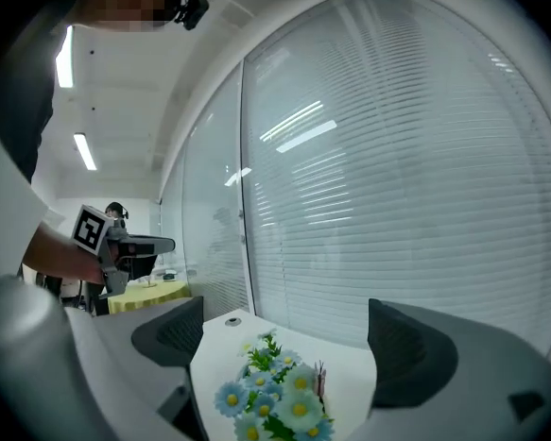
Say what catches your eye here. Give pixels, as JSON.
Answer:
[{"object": "flowers", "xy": [280, 407]}]

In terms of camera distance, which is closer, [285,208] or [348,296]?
[348,296]

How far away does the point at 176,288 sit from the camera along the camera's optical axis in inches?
43.54

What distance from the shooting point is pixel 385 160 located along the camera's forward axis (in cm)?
24.9

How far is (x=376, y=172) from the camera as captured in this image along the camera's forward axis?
26.3 cm

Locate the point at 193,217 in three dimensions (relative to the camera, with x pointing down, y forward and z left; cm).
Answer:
(-2.6, 101.9, 62.7)

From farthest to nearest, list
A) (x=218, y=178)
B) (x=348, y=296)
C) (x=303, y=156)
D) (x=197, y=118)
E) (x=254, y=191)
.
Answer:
1. (x=197, y=118)
2. (x=218, y=178)
3. (x=254, y=191)
4. (x=303, y=156)
5. (x=348, y=296)

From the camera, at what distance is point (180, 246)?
1348 millimetres

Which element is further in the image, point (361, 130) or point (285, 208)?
point (285, 208)

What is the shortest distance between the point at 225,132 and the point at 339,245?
82.9 cm

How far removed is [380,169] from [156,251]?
0.48m

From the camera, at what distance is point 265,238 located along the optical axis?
495 millimetres

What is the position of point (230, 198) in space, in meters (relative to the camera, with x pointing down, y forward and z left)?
(-0.102, 0.657, 0.213)

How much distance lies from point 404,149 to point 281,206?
35.6 cm

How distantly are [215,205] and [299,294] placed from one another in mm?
619

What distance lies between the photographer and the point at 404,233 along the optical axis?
0.734 ft

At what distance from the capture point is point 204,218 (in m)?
0.86

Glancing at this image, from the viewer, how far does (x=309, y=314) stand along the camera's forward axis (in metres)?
0.37
